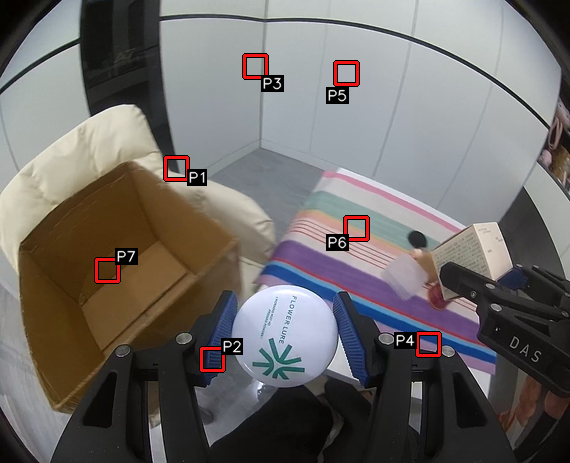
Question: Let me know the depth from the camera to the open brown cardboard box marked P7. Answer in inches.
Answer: 14.2 inches

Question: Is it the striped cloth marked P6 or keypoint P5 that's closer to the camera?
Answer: the striped cloth marked P6

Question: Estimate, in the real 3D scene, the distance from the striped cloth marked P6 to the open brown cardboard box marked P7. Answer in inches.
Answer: 22.5 inches

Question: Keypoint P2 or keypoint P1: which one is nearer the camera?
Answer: keypoint P2

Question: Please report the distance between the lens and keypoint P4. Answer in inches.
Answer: 11.9 inches

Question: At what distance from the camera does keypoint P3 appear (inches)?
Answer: 42.8 inches

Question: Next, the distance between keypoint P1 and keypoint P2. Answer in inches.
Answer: 48.4 inches

